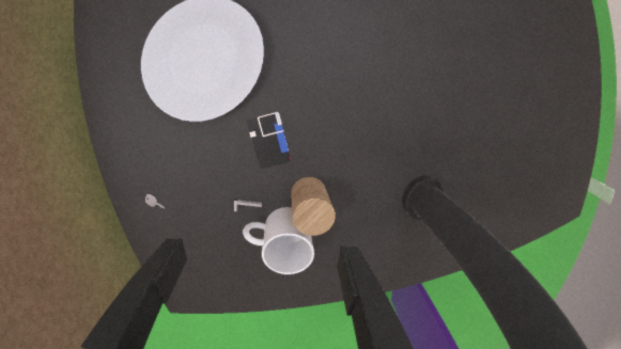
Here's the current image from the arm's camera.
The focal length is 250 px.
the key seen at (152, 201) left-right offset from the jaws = left 25.6 cm
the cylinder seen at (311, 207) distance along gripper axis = 19.8 cm
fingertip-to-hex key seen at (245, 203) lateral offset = left 6.6 cm
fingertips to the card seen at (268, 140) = 28.8 cm
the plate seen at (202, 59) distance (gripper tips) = 34.0 cm
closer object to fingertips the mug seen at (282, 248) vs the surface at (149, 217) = the mug seen at (282, 248)
